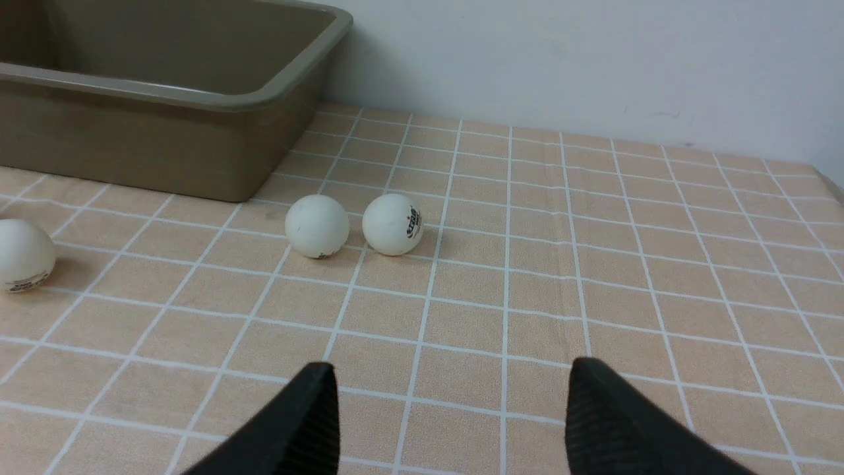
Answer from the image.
In reality, the table tennis ball at 318,218 is 4.0 centimeters wide.
The distance between the lens and the table tennis ball at 318,218 is 36.5 centimeters.
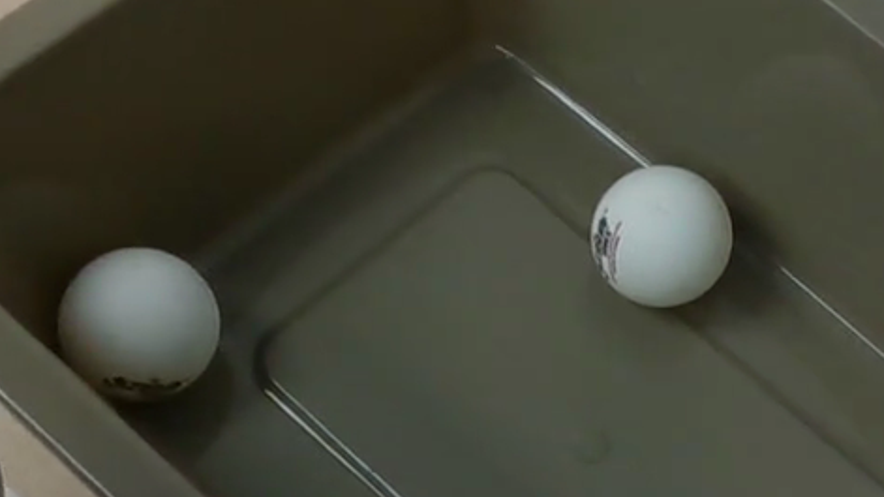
The distance between the lens and the table tennis ball at 663,227 is 46.9 centimeters.
